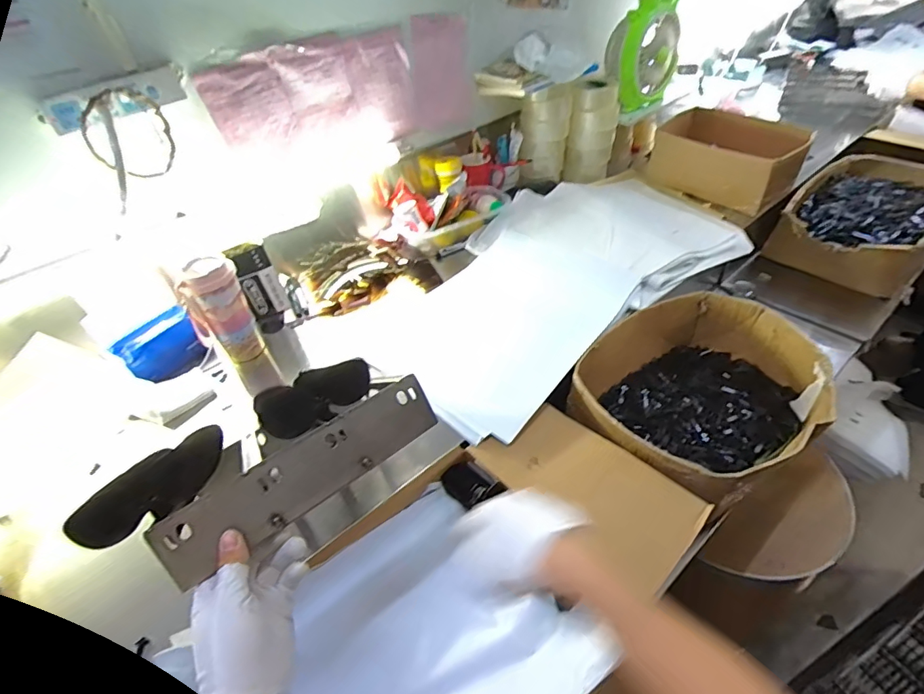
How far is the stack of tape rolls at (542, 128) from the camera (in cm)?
119.1
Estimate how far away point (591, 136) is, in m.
1.173
